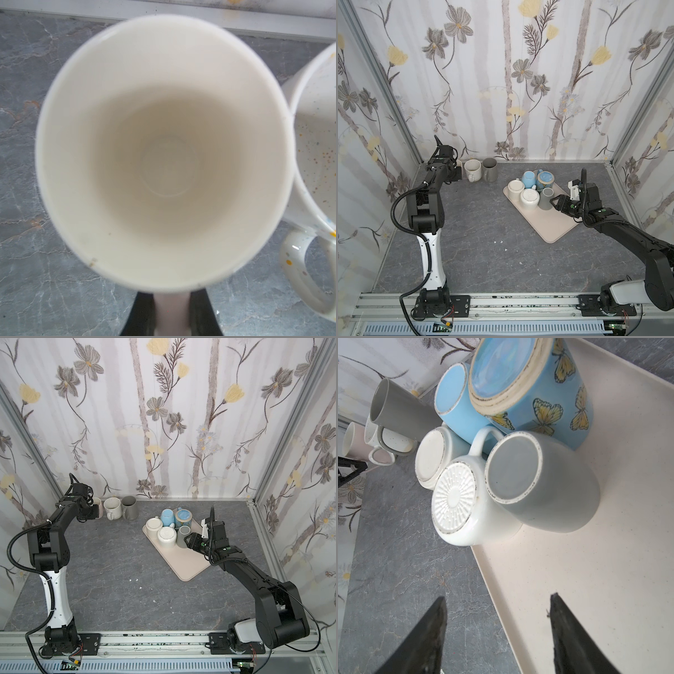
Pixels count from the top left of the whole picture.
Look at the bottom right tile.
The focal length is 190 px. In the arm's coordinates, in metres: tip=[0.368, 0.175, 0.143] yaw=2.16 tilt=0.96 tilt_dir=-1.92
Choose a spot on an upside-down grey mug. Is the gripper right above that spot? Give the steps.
Upside-down grey mug: at (541, 483)
Spot straight below the gripper: (578, 583)
Gap right in the image ≈ 0.015 m (as if seen from straight overhead; perspective puts the point's pixel left of the landing spot)
Gap up in the image ≈ 0.067 m
Image right, in the arm's axes = (cos(yaw), sin(yaw)) = (cos(2.16), sin(2.16)) = (-0.556, 0.831)
Image up, in the arm's axes = (-sin(yaw), cos(yaw)) = (-0.831, -0.556)
Move = gap right * image right + gap up * image up = 0.015 * (-0.556, 0.831) + 0.067 * (-0.831, -0.556) = (-0.064, -0.025) m
Goal = tip + move = (0.368, 0.175) + (-0.064, -0.025) = (0.304, 0.150) m
Length of the move = sqrt((-0.064)^2 + (-0.025)^2) = 0.069 m
Lined up (within 0.02 m)? 0.069 >= 0.02, so no
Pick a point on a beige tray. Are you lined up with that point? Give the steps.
Beige tray: at (643, 541)
Spot straight below the gripper: (578, 583)
Gap right in the image ≈ 0.058 m
Gap up in the image ≈ 0.037 m
Image right, in the arm's axes = (cos(yaw), sin(yaw)) = (cos(2.16), sin(2.16)) = (-0.556, 0.831)
Image up, in the arm's axes = (-sin(yaw), cos(yaw)) = (-0.831, -0.556)
Move = gap right * image right + gap up * image up = 0.058 * (-0.556, 0.831) + 0.037 * (-0.831, -0.556) = (-0.063, 0.028) m
Goal = tip + move = (0.368, 0.175) + (-0.063, 0.028) = (0.305, 0.203) m
Length of the move = sqrt((-0.063)^2 + 0.028^2) = 0.069 m
Lined up (within 0.02 m)? 0.069 >= 0.02, so no
